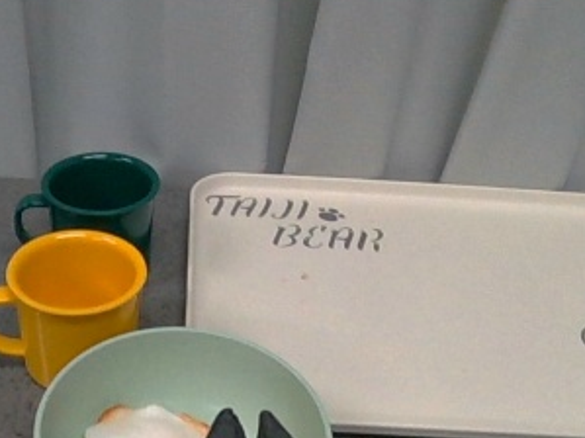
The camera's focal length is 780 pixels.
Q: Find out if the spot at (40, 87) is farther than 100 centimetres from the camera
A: no
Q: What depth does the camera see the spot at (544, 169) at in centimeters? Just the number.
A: 66
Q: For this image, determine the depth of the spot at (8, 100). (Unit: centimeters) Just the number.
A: 58
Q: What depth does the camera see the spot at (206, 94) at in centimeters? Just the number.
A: 60
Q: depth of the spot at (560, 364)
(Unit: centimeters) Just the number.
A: 51
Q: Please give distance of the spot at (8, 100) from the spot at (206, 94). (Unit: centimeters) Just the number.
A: 15
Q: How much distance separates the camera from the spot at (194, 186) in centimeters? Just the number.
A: 61
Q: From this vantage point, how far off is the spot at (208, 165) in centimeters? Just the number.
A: 63
